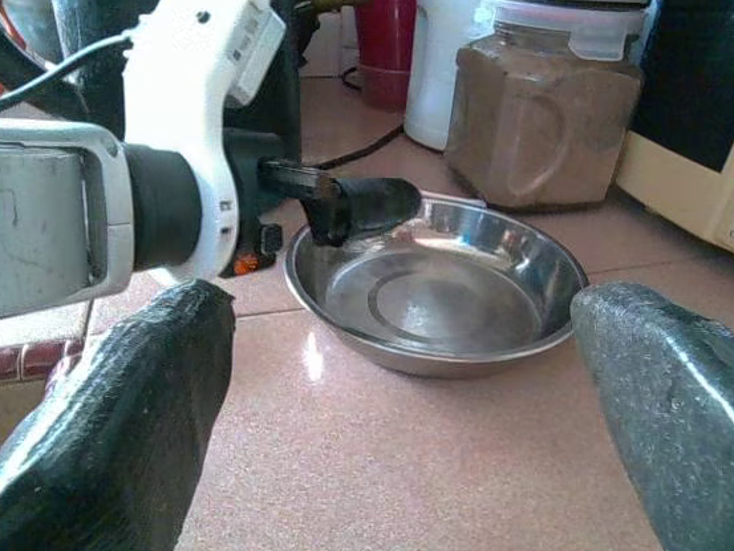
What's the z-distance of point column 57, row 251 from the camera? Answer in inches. I'd say 5.9 in.
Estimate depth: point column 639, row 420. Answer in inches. Point column 639, row 420 sits about 3.0 in away.
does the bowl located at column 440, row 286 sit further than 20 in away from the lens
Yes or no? No.
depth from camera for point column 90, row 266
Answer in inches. Point column 90, row 266 sits about 6.3 in away.
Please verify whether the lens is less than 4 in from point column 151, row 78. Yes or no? No.
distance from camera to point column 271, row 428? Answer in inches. Close to 9.0 in.
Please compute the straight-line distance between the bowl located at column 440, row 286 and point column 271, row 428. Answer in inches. About 5.5 in.
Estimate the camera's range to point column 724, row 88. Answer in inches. About 12.6 in from the camera.
